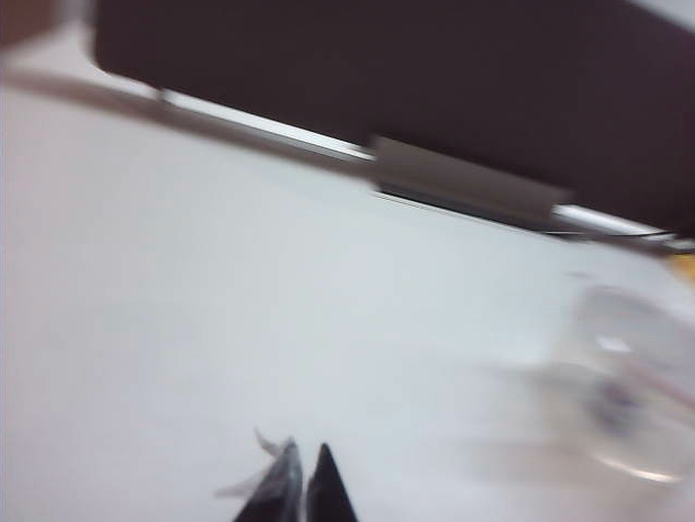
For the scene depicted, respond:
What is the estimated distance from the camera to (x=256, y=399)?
0.31 m

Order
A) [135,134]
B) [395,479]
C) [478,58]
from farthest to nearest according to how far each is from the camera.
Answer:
[478,58] > [135,134] > [395,479]

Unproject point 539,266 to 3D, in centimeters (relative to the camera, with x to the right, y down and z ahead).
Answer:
(25.7, 0.7, 66.2)

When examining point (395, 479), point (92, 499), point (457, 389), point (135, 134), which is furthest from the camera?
point (135, 134)

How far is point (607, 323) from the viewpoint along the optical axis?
17.89 inches

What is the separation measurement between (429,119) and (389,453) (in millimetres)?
587

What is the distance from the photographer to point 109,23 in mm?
653

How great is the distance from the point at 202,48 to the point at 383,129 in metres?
0.28

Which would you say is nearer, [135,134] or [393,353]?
[393,353]

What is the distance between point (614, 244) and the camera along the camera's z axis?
2.861 feet

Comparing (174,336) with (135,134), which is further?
(135,134)

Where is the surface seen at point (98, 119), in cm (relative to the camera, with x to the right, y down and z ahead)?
(-29.6, -16.8, 60.2)

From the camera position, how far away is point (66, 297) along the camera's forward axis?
334mm

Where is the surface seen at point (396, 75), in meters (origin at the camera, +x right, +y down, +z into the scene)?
(0.072, -0.270, 0.727)

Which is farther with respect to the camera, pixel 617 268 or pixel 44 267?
pixel 617 268

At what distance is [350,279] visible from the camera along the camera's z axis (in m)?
0.47

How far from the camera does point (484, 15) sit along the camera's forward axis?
688 mm

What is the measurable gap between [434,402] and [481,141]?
0.56 m

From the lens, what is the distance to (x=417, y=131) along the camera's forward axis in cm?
78.5

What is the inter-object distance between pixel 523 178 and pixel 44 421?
0.77 m

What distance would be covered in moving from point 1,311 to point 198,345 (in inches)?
4.56

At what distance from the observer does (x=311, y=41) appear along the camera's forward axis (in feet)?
2.25

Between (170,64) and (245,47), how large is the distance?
105 mm
